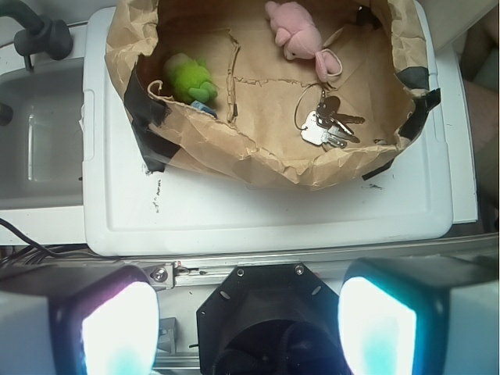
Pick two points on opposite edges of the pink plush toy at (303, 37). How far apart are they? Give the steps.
Real size ≈ 3.8 cm
Edge pixels: (284, 50), (317, 29)
Size in the image = √((317 - 284)² + (50 - 29)²) = 39 px
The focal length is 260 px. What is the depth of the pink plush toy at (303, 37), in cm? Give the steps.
Depth = focal length × real size / size in the image = 260 × 3.8 / 39 = 25.3 cm
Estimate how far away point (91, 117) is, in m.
0.284
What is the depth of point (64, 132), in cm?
29.1
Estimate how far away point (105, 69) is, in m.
0.288
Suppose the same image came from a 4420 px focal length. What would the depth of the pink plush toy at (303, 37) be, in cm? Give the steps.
Depth = focal length × real size / size in the image = 4420 × 3.8 / 39 = 430.7 cm
